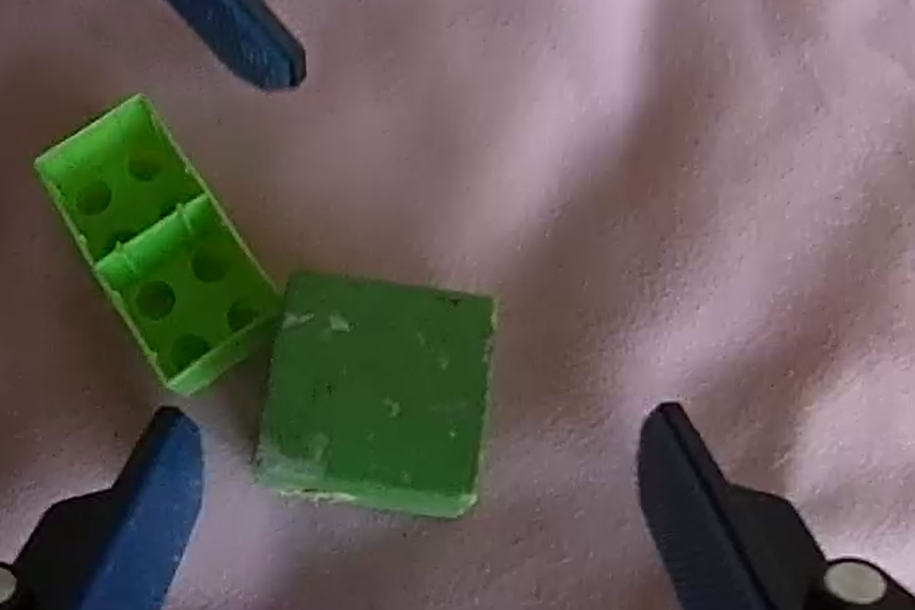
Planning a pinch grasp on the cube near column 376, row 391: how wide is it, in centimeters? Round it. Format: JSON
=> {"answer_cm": 3}
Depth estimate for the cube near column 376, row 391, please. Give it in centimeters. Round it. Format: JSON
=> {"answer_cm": 11}
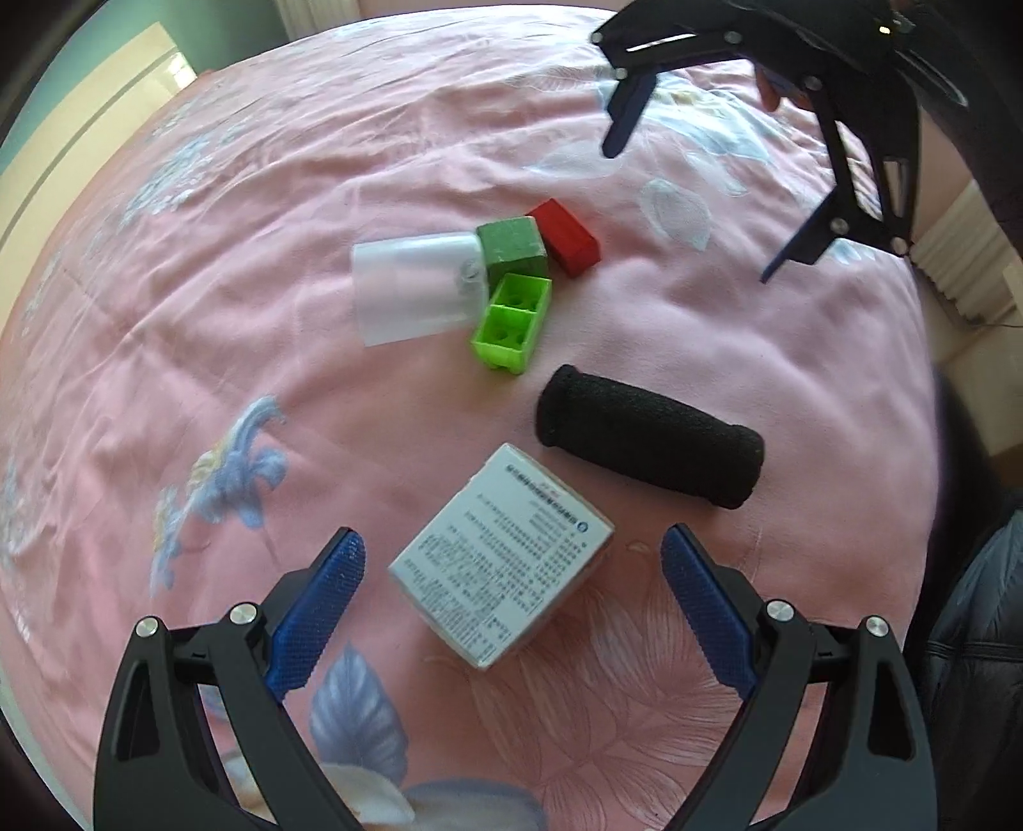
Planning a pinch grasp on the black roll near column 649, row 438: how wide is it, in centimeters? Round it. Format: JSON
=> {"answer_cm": 3}
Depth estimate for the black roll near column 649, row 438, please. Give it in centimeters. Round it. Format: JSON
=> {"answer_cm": 13}
